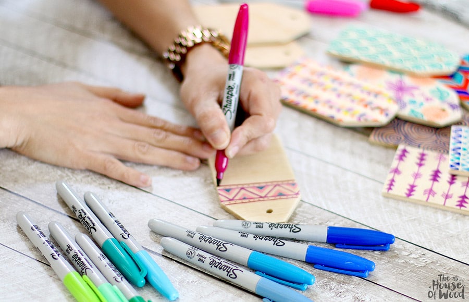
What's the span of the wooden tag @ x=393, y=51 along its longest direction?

roughly 5.2 inches

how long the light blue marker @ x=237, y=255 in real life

roughly 4.8 inches

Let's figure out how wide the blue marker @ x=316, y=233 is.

roughly 0.5 inches

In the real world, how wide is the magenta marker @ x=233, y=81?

roughly 0.4 inches

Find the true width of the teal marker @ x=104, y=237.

roughly 0.4 inches

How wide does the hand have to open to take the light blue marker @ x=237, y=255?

roughly 0.4 inches

